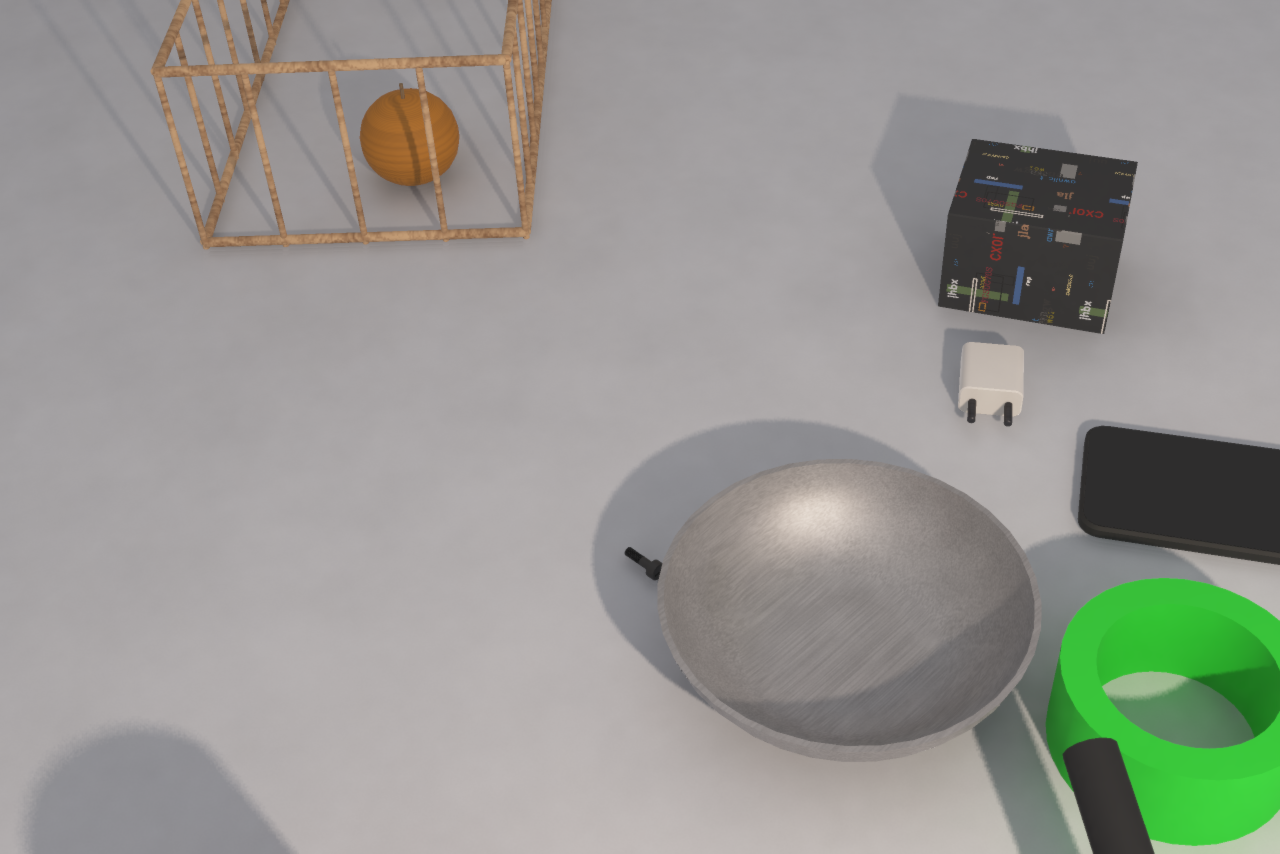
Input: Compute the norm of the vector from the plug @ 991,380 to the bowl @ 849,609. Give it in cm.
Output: 16.8 cm
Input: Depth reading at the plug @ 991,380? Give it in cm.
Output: 85.7 cm
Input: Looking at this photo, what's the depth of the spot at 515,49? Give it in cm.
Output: 96.1 cm
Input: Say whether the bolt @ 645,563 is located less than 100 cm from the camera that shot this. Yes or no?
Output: yes
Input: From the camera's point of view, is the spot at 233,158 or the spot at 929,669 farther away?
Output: the spot at 233,158
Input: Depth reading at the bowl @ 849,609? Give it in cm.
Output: 76.7 cm
